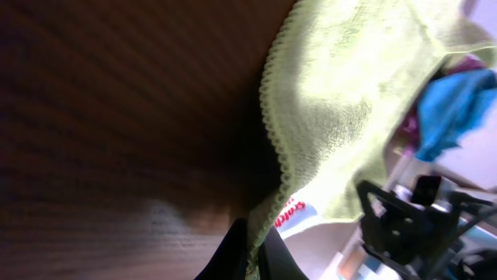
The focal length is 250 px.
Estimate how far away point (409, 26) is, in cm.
17.9
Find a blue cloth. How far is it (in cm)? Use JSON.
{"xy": [458, 97], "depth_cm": 41.7}
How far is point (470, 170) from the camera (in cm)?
108.7
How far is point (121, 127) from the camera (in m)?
0.059
